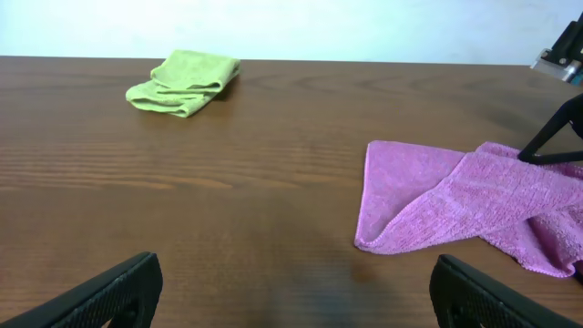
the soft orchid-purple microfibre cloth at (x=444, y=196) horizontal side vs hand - Right
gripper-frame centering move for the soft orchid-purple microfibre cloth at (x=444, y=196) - Right: 16.7 cm and down: 10.4 cm
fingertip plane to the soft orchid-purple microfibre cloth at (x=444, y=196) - 20.8 cm
